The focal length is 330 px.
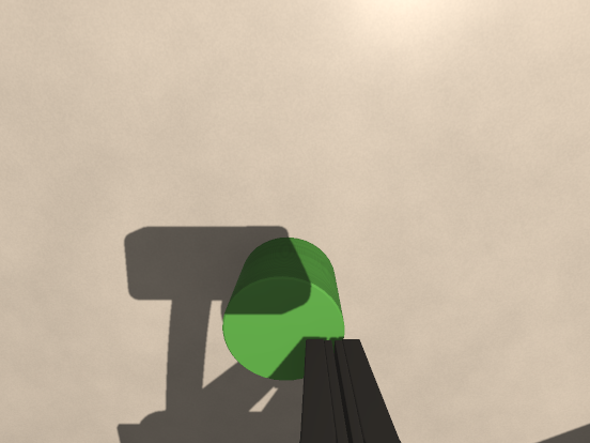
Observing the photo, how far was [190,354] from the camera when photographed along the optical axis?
5.40 inches

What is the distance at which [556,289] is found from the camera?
124 mm

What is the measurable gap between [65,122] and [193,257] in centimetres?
6.2

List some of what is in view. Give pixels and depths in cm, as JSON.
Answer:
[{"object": "cylinder", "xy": [282, 308], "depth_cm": 9.3}]

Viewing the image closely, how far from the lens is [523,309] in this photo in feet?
0.416

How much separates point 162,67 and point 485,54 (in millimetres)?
98

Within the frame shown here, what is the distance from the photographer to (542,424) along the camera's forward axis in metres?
0.143

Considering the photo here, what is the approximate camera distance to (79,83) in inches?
4.18

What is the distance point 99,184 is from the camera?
116mm

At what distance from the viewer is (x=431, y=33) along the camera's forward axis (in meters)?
0.100

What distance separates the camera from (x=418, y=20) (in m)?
0.099

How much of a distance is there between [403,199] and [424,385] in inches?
3.21

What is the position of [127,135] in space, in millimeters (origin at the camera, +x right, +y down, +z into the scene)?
(-56, -29, 111)

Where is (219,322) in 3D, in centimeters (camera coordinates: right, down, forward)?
(-3.0, 4.0, 13.2)
